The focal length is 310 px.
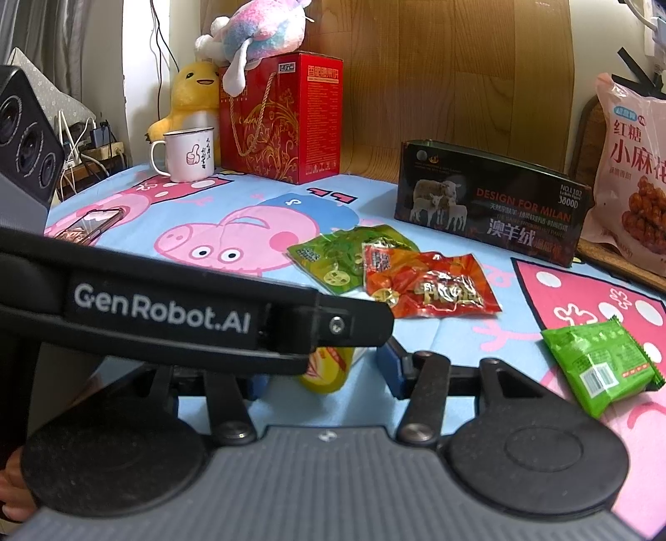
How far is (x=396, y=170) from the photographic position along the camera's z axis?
0.483m

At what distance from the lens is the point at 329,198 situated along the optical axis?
14.65 inches

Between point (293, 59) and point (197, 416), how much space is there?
0.419 metres

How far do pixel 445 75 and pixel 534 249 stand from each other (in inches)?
11.11

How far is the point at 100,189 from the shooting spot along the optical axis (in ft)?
1.481

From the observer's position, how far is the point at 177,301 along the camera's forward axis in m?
0.047

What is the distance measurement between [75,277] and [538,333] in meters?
0.222

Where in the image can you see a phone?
(91,223)

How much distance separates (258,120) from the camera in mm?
415

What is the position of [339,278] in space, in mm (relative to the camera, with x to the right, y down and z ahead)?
(11, 8, 217)

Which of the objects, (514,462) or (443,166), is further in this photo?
(443,166)

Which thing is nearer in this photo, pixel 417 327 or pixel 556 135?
pixel 417 327

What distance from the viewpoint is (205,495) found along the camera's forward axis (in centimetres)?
3.7

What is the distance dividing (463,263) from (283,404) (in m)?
0.167

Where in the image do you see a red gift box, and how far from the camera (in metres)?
(279, 120), 0.409 metres

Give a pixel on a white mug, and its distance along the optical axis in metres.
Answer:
[187,153], 0.435 metres

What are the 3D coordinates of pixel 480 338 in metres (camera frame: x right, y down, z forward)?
(0.093, 0.043, 0.164)

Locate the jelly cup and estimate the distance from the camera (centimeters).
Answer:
(329, 370), 12.7 centimeters

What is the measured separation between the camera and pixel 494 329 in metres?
0.170

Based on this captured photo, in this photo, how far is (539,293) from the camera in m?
0.202
